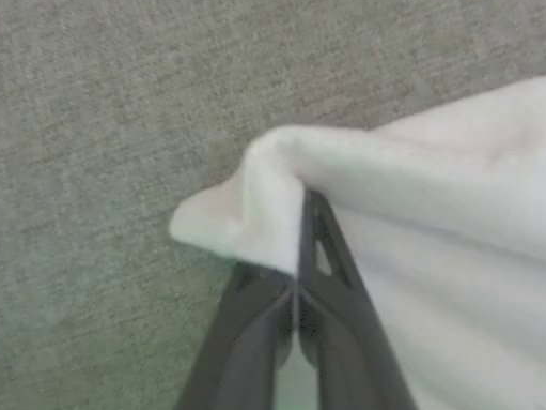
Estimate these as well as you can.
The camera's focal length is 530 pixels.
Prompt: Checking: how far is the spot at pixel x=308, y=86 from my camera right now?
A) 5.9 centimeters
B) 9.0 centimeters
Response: B) 9.0 centimeters

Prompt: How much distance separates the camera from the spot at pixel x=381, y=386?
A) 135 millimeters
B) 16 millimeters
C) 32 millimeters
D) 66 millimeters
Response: D) 66 millimeters

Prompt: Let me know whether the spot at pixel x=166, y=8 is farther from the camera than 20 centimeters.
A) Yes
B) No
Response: B) No

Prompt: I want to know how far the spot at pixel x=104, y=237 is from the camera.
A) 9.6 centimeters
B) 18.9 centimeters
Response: A) 9.6 centimeters

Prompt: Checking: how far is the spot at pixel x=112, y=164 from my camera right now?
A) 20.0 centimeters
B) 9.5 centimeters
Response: B) 9.5 centimeters

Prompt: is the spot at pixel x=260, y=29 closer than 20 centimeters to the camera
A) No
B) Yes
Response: B) Yes

